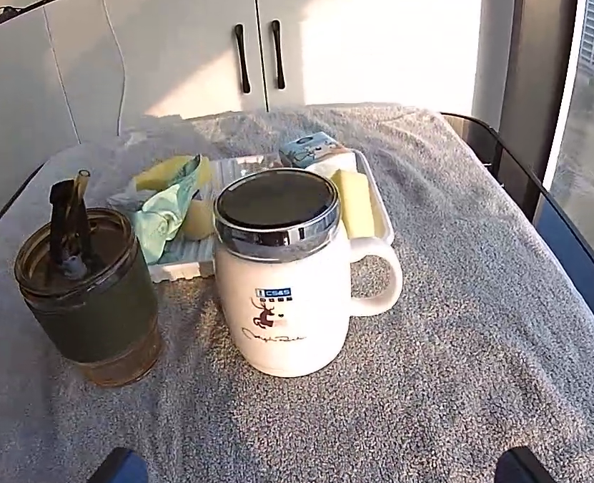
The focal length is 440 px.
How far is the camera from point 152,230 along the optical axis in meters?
0.366

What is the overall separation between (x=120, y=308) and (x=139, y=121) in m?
0.628

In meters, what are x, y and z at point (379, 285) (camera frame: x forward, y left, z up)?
(0.361, -0.069, -0.036)

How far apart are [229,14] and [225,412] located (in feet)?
2.158

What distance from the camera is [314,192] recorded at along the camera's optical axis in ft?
0.848

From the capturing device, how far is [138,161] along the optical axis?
61.8 cm

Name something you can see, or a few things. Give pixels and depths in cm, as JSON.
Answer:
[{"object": "sponge", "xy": [357, 199], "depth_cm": 35.9}, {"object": "folded cloth", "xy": [161, 220], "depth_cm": 37.3}, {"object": "small carton", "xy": [311, 145], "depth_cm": 44.0}, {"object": "towel", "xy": [318, 474], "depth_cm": 23.3}, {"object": "lidded mug", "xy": [282, 281], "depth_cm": 24.4}, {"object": "tumbler", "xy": [93, 295], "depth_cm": 24.1}]

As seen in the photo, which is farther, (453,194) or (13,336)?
(453,194)

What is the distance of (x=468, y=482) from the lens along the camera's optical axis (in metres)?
0.217

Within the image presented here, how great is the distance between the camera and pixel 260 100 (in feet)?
2.572

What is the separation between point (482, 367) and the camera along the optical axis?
11.16 inches

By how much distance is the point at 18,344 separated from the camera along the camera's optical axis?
34.1cm

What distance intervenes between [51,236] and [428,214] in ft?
1.142

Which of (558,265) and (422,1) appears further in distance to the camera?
(422,1)

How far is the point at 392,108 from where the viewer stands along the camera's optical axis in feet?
2.303

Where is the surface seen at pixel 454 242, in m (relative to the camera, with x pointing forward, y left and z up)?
(0.402, -0.149, 0.003)

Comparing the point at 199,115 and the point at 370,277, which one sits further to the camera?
the point at 199,115

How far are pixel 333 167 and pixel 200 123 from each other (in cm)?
38.5
